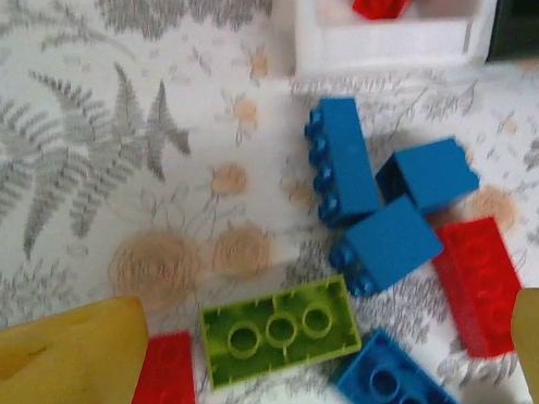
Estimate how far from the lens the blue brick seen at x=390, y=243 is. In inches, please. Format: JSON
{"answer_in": 7.7}
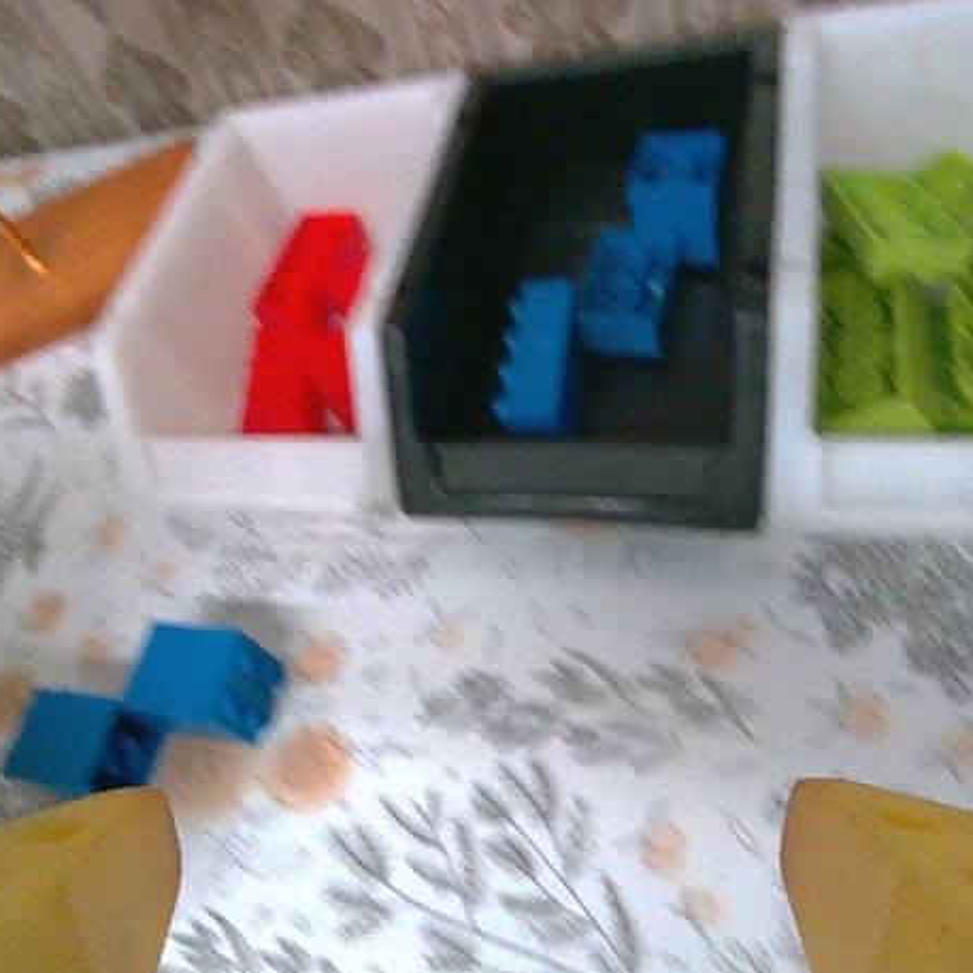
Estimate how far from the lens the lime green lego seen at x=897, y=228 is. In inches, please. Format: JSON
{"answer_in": 10.5}
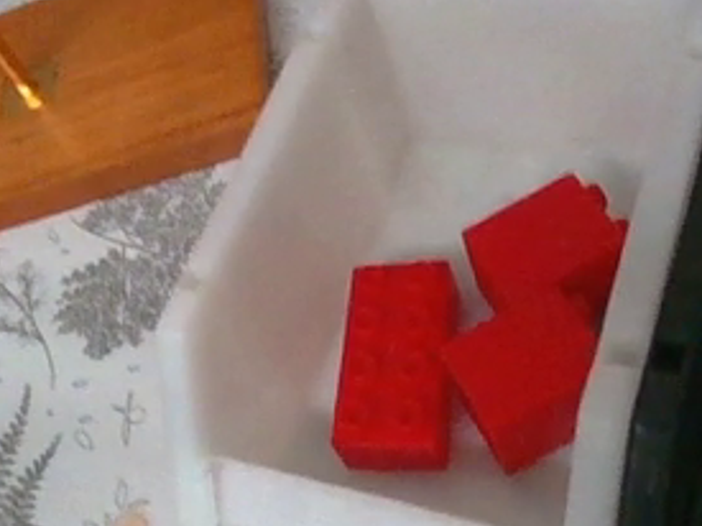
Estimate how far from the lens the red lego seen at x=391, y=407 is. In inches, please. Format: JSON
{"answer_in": 11.4}
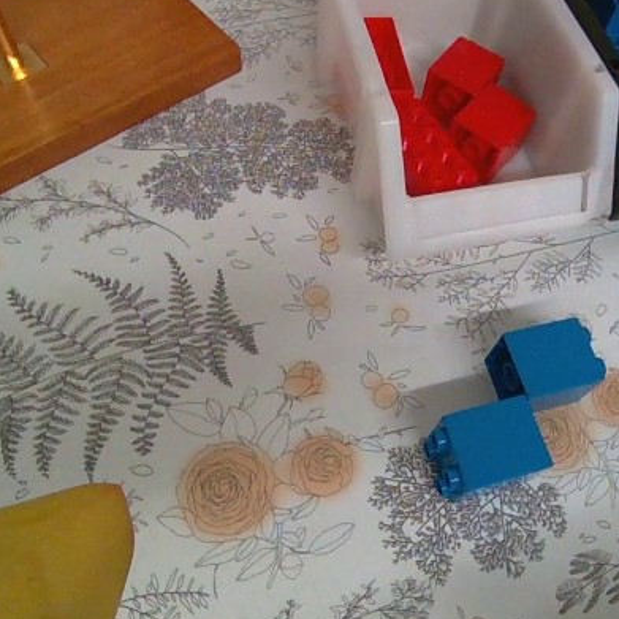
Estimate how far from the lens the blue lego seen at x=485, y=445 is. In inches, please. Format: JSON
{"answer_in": 9.8}
